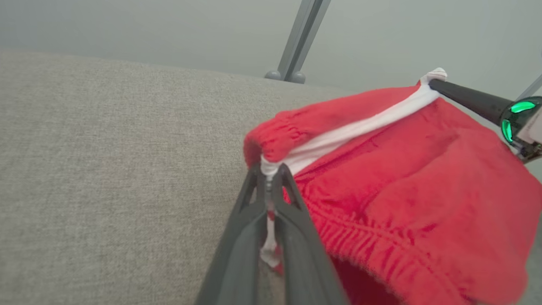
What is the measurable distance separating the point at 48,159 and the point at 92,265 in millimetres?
67

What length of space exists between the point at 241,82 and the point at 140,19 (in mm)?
317

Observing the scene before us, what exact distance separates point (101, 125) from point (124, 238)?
0.084 m

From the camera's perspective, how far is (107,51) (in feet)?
1.590

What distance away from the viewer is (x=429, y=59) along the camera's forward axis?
0.718 metres

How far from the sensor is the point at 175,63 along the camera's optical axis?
536mm

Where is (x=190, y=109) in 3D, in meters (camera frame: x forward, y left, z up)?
(0.205, 0.063, 0.034)

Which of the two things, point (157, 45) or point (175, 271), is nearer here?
point (175, 271)

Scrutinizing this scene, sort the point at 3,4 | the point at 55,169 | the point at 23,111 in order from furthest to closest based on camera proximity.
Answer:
the point at 3,4, the point at 23,111, the point at 55,169

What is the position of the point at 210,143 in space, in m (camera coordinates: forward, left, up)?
(0.179, 0.041, 0.006)

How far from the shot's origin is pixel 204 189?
14.8 cm

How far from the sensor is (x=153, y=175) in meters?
0.145

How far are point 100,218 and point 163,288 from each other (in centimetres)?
4.5

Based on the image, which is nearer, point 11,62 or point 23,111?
point 23,111

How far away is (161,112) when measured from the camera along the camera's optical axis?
19.1 cm

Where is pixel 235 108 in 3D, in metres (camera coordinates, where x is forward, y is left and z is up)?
(0.226, 0.031, 0.038)

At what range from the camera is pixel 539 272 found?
18.3 centimetres

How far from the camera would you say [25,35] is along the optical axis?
0.426m

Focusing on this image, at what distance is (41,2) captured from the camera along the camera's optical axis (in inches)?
15.77

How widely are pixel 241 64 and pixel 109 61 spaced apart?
0.375 metres

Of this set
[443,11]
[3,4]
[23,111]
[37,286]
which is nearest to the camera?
[37,286]

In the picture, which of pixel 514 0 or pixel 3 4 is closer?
pixel 3 4

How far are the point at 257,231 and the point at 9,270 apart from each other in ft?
0.327
